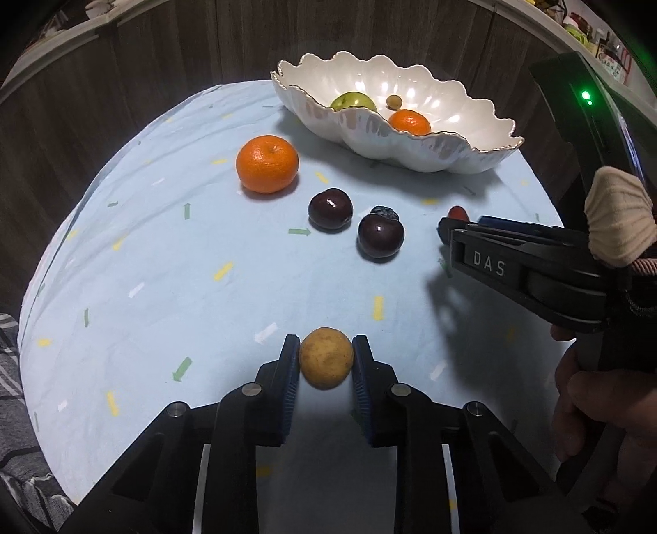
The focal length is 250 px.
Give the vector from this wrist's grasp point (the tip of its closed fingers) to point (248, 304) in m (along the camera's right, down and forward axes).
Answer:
(-0.043, -0.021, 0.005)

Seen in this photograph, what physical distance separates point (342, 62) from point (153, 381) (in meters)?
0.42

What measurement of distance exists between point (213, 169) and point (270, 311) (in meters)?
0.15

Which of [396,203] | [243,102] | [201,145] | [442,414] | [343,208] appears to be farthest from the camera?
[243,102]

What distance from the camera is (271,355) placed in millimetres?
122

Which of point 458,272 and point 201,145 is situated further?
point 201,145

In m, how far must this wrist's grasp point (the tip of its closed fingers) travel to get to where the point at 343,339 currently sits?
0.02

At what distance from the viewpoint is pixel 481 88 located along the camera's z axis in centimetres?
36.0

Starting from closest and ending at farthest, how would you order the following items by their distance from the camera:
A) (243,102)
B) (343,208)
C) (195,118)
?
(343,208) < (195,118) < (243,102)

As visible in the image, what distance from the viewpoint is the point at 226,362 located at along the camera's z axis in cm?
11.8

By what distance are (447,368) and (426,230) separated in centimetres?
10.0

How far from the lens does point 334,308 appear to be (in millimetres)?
139

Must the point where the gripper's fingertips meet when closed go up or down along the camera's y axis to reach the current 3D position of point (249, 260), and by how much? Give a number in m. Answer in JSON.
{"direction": "up", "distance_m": 0.047}

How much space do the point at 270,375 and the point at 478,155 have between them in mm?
204

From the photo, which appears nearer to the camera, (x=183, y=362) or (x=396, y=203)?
(x=183, y=362)

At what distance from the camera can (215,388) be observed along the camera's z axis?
11.0 centimetres

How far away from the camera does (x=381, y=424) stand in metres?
0.07

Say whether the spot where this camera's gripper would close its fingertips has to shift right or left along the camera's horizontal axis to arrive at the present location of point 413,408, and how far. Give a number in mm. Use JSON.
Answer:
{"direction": "right", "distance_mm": 28}

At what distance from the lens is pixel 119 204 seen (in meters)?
0.17

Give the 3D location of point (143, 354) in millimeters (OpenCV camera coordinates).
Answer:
(-105, 43, 113)

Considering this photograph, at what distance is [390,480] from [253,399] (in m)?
0.08

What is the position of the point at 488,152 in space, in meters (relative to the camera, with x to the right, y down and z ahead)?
(0.127, -0.099, 0.148)

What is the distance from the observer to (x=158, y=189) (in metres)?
0.18

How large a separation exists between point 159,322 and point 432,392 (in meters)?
0.16

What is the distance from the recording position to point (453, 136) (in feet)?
0.43

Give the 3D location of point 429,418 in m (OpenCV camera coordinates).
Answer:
(0.032, 0.042, 0.063)
